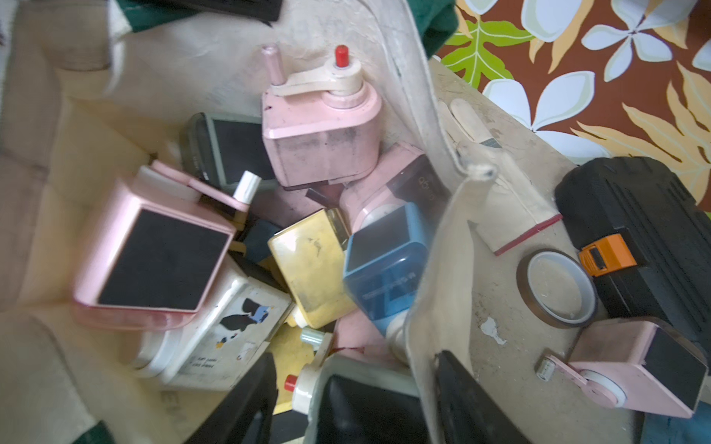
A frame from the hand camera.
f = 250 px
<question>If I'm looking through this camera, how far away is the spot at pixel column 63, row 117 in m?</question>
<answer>0.127 m</answer>
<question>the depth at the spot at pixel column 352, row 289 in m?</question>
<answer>0.154 m</answer>
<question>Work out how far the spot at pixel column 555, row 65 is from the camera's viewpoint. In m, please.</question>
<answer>0.397 m</answer>
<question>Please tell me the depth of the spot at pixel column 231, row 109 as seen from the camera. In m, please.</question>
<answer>0.182 m</answer>
